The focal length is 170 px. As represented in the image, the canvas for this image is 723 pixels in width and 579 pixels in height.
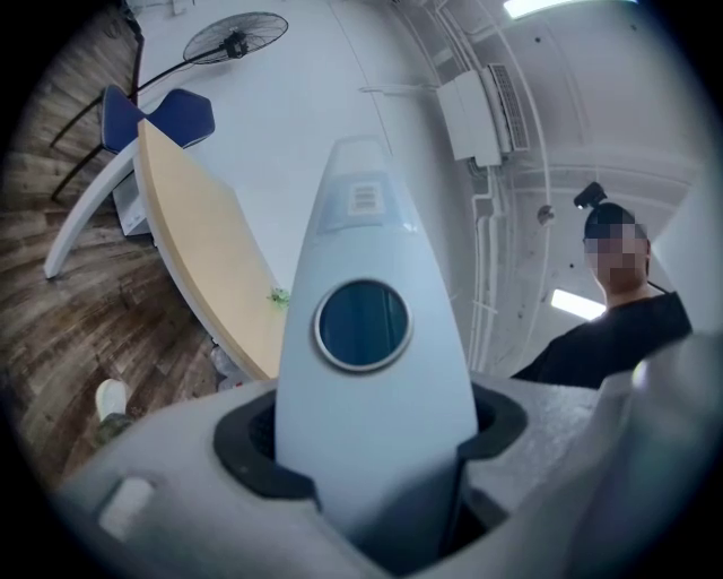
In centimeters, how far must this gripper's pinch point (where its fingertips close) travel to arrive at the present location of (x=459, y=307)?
294.9

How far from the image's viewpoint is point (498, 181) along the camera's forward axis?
148.0 centimetres

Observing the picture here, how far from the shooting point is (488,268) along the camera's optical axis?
6.391ft

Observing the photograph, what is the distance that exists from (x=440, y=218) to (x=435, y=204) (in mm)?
196

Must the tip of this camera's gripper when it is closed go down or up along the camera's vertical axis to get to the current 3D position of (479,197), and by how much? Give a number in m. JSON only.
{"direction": "up", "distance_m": 1.116}

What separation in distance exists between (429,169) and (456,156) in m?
0.394

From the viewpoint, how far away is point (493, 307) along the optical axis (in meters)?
2.176

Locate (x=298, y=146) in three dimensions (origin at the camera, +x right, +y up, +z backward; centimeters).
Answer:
(-54.7, 115.9, -111.2)

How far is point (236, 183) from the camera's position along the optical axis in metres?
0.986

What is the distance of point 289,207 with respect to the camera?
1218 millimetres

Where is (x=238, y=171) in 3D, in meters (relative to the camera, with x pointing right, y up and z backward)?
(-0.958, 0.881, -0.967)

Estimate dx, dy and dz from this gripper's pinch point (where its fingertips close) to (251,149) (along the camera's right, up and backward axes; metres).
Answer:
(-0.891, 1.121, -0.848)

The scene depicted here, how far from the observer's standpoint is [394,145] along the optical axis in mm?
1458

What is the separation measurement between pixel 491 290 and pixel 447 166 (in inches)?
68.64

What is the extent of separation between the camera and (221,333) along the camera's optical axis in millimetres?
411

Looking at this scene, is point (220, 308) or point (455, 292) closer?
point (220, 308)

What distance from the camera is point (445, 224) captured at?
2025 mm

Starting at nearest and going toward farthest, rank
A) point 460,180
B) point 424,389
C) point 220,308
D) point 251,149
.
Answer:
point 424,389 → point 220,308 → point 251,149 → point 460,180

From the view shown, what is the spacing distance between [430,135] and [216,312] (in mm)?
2567

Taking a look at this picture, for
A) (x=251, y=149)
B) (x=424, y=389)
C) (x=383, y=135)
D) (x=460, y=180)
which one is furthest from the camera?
(x=460, y=180)

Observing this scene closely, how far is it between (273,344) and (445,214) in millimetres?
2282

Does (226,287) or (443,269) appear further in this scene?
(443,269)

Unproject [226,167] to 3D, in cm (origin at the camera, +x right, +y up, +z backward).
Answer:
(-104.7, 90.3, -91.3)

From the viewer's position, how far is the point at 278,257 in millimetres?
1269

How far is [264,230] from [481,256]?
2398 mm

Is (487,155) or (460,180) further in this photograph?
(460,180)

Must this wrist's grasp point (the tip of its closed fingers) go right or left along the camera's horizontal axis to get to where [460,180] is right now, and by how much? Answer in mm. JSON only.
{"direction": "right", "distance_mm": 1295}
